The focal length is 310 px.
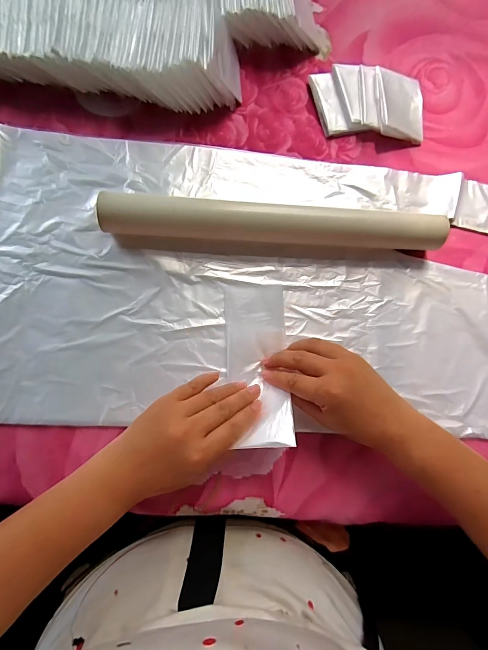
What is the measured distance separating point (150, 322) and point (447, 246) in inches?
13.74

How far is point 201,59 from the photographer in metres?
0.320

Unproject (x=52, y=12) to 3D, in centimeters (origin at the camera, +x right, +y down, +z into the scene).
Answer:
(-19.4, -31.8, 31.9)

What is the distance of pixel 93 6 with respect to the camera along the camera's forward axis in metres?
0.323

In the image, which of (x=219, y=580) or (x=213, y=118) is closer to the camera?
(x=219, y=580)

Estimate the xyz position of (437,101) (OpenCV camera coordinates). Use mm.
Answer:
(246, -285, 401)

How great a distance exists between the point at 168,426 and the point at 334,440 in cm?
17.3

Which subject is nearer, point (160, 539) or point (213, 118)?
point (160, 539)

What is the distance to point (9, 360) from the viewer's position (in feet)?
0.993

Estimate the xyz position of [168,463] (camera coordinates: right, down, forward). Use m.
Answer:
(-0.057, 0.105, 0.238)

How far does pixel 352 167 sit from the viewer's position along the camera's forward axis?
0.362 meters

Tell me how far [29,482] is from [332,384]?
290mm

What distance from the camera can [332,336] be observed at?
0.338 metres

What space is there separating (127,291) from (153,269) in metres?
0.035

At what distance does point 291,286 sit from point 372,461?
0.646 feet

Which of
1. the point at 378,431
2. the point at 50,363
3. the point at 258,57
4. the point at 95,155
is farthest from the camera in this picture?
the point at 258,57

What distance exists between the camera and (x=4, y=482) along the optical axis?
28.8cm

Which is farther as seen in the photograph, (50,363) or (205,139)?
(205,139)

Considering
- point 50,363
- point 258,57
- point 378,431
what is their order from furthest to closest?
point 258,57 > point 50,363 > point 378,431

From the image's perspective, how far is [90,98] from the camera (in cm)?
35.7

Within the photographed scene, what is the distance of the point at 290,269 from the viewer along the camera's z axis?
1.134 ft

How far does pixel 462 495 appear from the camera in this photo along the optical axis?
0.816 ft

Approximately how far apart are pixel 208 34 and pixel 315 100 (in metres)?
0.137
